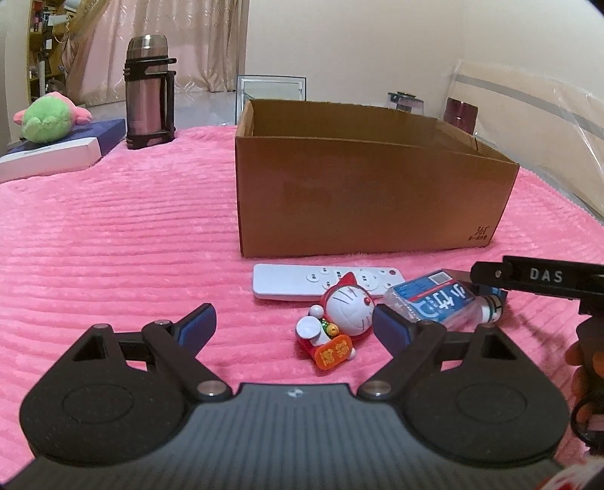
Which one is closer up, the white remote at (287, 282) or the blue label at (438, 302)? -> The blue label
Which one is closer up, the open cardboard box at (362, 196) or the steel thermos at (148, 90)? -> The open cardboard box
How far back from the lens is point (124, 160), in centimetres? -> 49.8cm
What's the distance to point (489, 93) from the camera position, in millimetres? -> 1124mm
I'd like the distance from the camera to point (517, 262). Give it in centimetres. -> 13.7cm
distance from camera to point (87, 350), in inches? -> 2.8in
